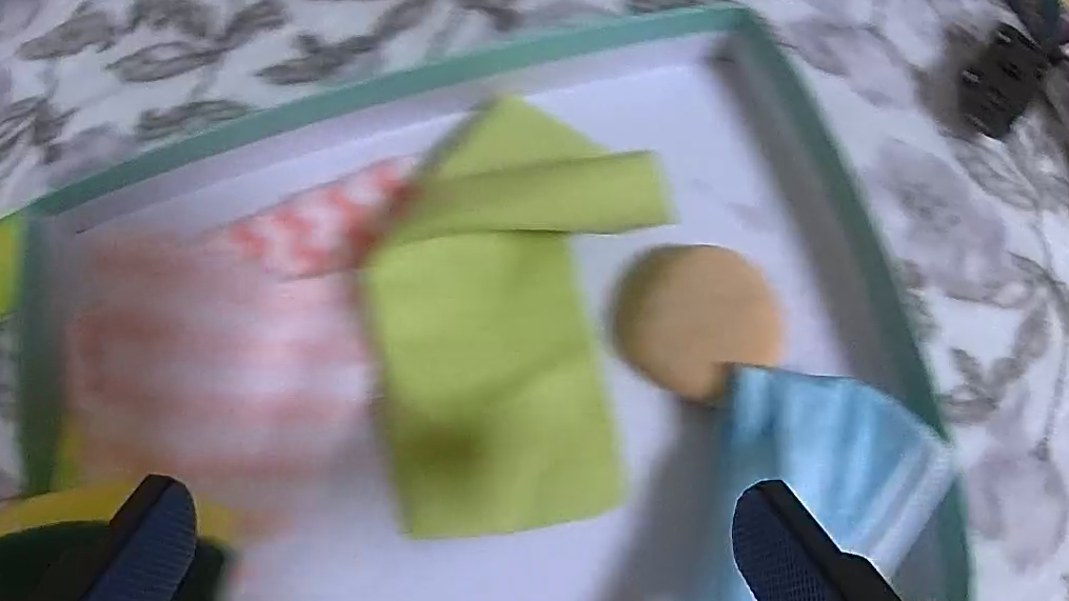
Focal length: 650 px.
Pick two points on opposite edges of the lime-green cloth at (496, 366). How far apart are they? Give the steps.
Real span ~ 14.1 cm
Edges: (467, 536), (540, 112)
Span in pixels = sqrt((540 - 467)**2 + (536 - 112)**2) = 430 px
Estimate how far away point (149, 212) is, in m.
0.238
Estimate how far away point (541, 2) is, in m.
0.251
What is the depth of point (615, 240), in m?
0.212
